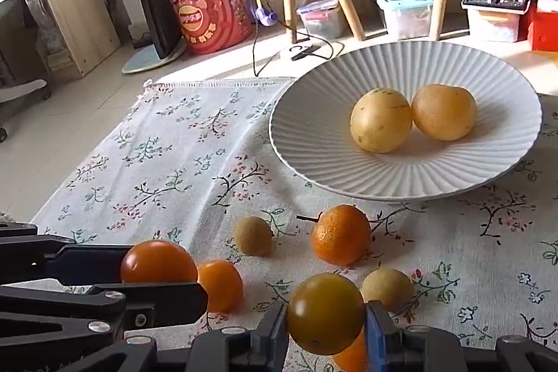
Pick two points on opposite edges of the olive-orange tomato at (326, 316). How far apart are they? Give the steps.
Real size ≈ 2.7 cm
Edge pixels: (326, 272), (326, 355)
Size in pixels = 355 - 272 = 83 px
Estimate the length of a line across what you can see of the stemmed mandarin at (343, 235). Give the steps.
Real size ≈ 3.7 cm
Edge pixels: (311, 243), (370, 229)
Size in pixels = √((370 - 311)² + (243 - 229)²) = 61 px
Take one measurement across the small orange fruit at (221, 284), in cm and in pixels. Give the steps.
Real size ≈ 3.3 cm
Edge pixels: (213, 260), (230, 311)
Size in pixels = √((230 - 213)² + (311 - 260)²) = 54 px
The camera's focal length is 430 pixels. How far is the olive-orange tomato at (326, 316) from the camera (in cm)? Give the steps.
Depth = focal length · real size / size in pixels = 430 · 2.7 / 83 = 14.0 cm
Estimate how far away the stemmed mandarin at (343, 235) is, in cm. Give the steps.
Depth = focal length · real size / size in pixels = 430 · 3.7 / 61 = 26.1 cm
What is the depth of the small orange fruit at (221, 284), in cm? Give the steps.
Depth = focal length · real size / size in pixels = 430 · 3.3 / 54 = 26.3 cm
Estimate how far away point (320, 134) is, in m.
0.340
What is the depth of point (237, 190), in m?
0.332
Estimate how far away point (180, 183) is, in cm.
35.8
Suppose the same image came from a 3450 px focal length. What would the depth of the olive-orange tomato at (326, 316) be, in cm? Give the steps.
Depth = focal length · real size / size in pixels = 3450 · 2.7 / 83 = 112.2 cm
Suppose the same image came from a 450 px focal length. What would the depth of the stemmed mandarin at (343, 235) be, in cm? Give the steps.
Depth = focal length · real size / size in pixels = 450 · 3.7 / 61 = 27.3 cm
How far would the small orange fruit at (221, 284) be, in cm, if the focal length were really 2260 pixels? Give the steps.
Depth = focal length · real size / size in pixels = 2260 · 3.3 / 54 = 138.1 cm
